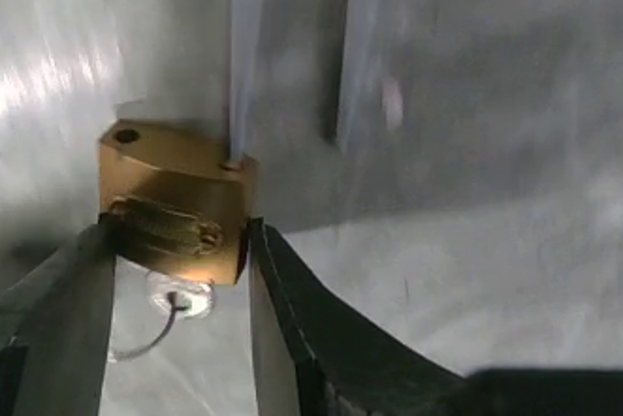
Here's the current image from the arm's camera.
the small brass padlock located at (177, 206) aperture needed:
3 centimeters
